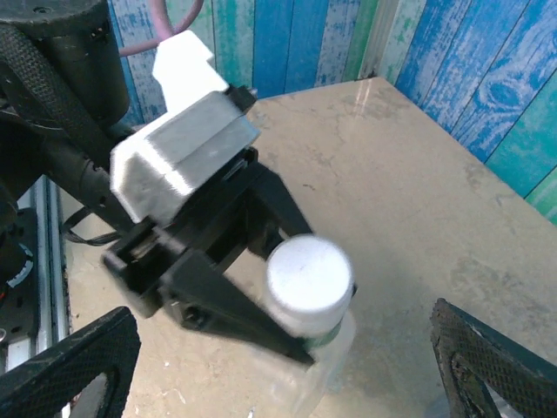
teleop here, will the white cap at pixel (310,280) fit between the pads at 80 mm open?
yep
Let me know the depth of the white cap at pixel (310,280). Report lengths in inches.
about 5.9 in
